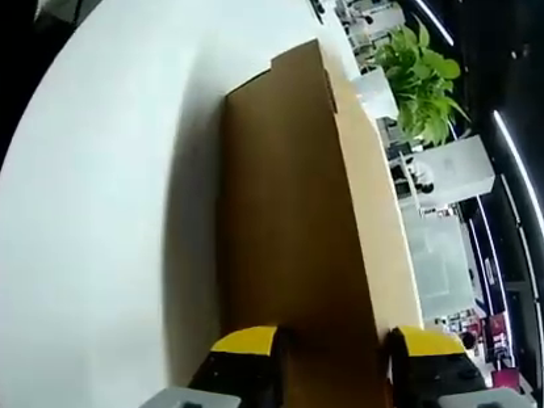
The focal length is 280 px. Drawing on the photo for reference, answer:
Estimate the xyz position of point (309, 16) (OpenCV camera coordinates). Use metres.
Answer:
(0.085, -0.561, 0.684)

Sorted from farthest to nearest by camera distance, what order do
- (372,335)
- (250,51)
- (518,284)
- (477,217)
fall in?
(477,217)
(518,284)
(250,51)
(372,335)

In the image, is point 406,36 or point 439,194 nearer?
point 406,36

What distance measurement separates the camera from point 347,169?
12.6cm

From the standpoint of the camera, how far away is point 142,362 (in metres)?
0.11

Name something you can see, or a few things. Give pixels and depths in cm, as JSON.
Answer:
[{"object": "shoe box", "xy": [306, 213], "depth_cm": 13.1}]

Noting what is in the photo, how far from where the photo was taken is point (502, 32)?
197.0 cm

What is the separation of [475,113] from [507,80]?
1.61 metres

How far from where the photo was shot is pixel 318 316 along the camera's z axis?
0.11m

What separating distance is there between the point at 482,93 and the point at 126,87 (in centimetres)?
502.8

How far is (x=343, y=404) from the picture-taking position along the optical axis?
89 millimetres

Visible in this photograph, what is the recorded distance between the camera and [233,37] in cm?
27.6

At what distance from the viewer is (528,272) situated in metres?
3.18

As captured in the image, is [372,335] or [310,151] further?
[310,151]

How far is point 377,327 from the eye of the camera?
96 millimetres

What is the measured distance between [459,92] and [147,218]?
5.53m

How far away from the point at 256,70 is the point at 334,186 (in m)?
0.24

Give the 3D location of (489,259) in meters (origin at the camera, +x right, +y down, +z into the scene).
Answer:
(4.349, 1.160, 4.268)
